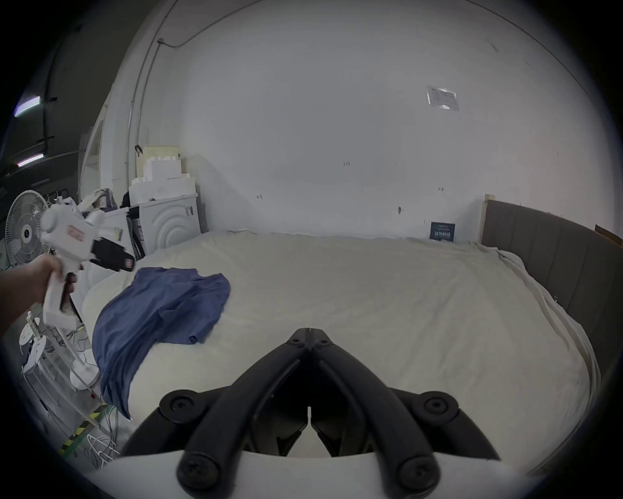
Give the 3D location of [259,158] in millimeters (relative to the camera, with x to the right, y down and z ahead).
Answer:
(-380, -664, 1207)

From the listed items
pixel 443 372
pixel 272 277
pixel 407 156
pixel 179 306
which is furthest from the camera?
pixel 407 156

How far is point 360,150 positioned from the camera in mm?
1006

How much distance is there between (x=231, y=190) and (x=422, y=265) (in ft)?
4.630

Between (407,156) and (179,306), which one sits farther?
(407,156)

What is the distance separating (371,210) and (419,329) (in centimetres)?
87.9

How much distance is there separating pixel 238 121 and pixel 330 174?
2.871 feet

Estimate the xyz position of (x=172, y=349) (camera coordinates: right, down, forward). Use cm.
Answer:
(-31.5, 22.4, 29.8)

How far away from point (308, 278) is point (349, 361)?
21.06 inches

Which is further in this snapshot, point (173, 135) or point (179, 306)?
point (173, 135)

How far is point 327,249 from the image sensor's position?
2.849 feet

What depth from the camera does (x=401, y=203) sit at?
1.035 metres

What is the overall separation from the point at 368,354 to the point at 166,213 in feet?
4.872

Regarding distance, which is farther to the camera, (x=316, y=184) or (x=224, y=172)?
(x=224, y=172)

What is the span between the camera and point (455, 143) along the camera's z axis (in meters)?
0.795

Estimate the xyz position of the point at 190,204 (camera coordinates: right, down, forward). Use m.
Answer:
(-1.010, -0.375, 1.299)

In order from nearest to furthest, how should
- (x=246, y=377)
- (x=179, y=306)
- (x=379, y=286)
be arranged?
(x=246, y=377) < (x=179, y=306) < (x=379, y=286)

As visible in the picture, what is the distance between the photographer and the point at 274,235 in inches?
45.22

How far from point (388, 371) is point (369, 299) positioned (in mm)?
229

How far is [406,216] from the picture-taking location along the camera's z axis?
1047 mm

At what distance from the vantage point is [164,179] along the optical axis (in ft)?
3.424

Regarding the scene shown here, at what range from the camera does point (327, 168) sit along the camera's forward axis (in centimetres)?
110.1

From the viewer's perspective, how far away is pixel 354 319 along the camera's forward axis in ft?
1.336
